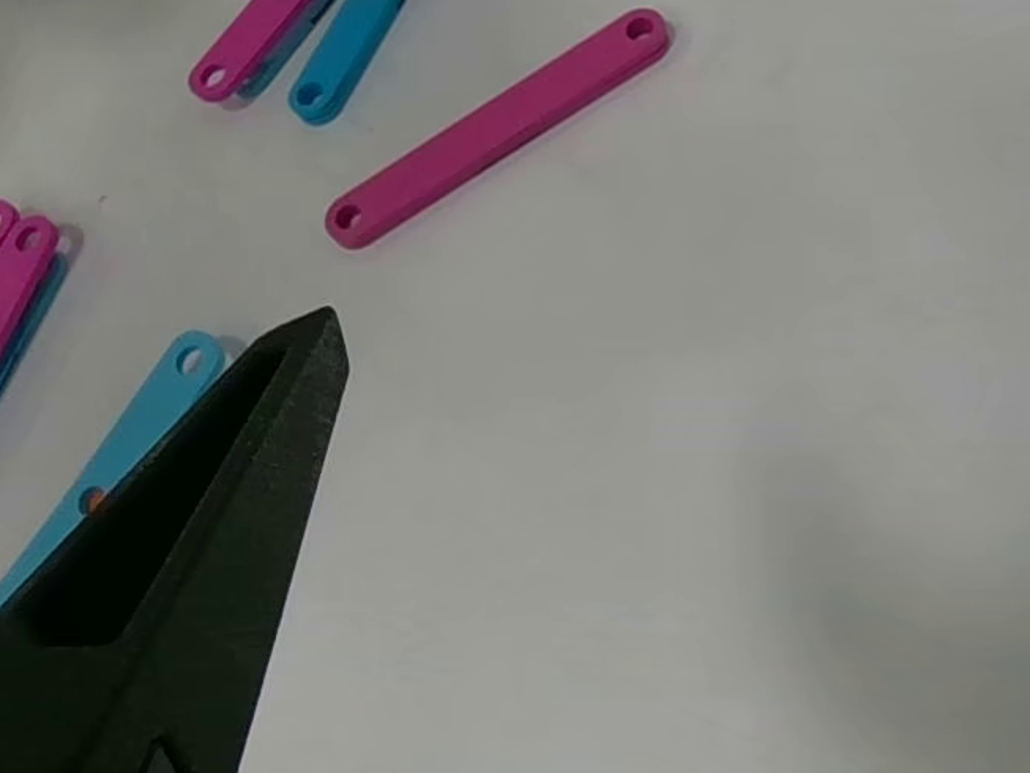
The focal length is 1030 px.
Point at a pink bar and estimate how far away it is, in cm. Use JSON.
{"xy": [626, 46], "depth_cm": 32.9}
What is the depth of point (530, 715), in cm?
26.3
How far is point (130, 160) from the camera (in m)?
0.372
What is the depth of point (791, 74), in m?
0.323
